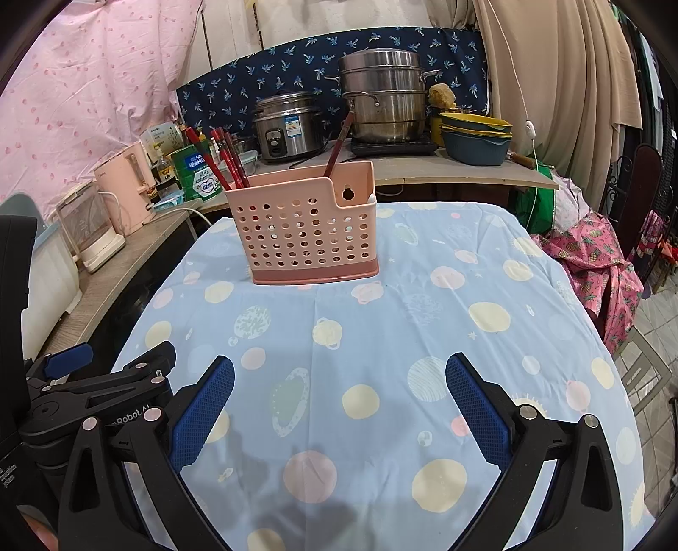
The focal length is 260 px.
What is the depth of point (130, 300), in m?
0.528
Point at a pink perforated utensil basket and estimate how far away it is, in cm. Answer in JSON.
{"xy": [307, 226], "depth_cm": 31.2}
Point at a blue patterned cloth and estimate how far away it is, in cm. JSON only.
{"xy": [222, 98], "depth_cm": 91.5}
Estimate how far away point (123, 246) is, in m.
0.501
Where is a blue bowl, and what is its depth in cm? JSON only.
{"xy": [465, 148], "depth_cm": 62.6}
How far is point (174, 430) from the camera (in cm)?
5.9
